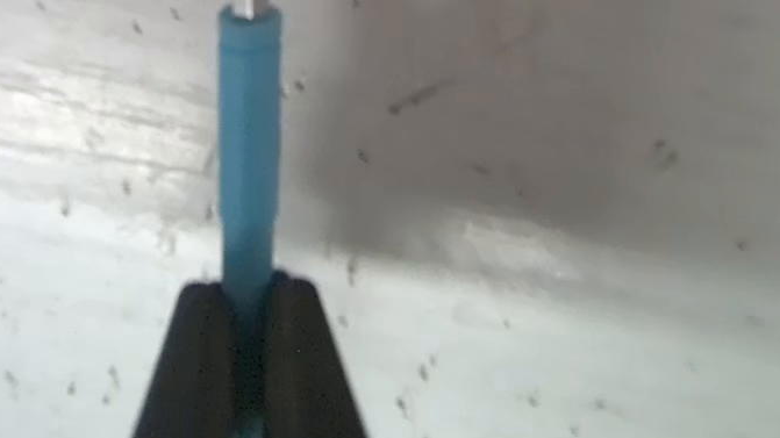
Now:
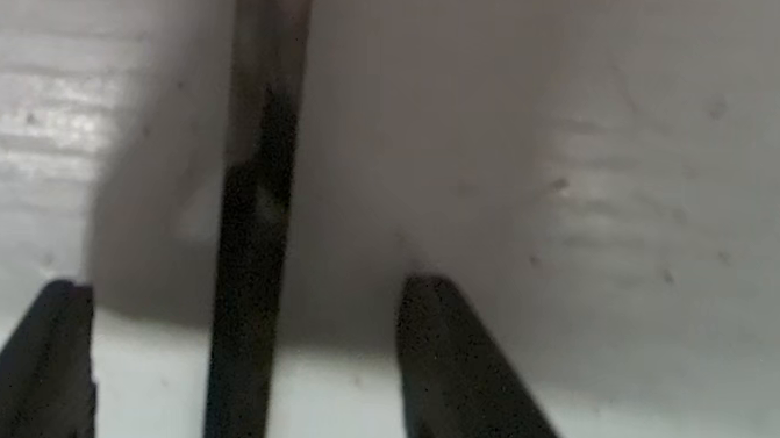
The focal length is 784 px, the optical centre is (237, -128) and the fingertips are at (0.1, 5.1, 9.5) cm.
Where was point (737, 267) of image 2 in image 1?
[186, 24]
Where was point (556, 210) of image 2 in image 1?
out of view
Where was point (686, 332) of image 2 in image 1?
[152, 79]
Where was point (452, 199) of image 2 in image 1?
out of view
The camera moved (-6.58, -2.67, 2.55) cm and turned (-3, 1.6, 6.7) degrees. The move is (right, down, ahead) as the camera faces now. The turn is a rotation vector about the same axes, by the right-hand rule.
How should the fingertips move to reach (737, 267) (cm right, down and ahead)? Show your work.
Same point in image 1: (186, 24)
Lens distortion: small
Without the rotation = (186, 24) rotated by (3, -1.6, -6.7) degrees = (180, -12)
Parallax in x = 180 - 737 = -557 px
Pixels from centre = 180 - 237 = -57 px
Depth = (focal length × move right - pixels from centre × move ahead) / parallax = (784 × (-6.58) - (-57) × 2.55) / (-557) = (-5158.72 - (-145.35)) / (-557) = -5013.37 / (-557) = 9.0 cm
Right of the camera ≈ 5.8 cm
Down from the camera ≈ 4.3 cm
From the fingertips = (right, down, depth) - fingertips = (5.8, 4.3, 9.0) - (0.1, 5.1, 9.5) = (5.7, -0.8, -0.5) cm
Between the fingers? no
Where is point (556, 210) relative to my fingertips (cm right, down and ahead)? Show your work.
Same point in image 1: out of view, so can't triangulate
Estimated depth ≈ 9.1 cm
Right of the camera ≈ 3.7 cm
Down from the camera ≈ 3.7 cm
From the fingertips = (right, down, depth) - fingertips = (3.7, 3.7, 9.1) - (0.1, 5.1, 9.5) = (3.6, -1.4, -0.4) cm
Between the fingers? maybe
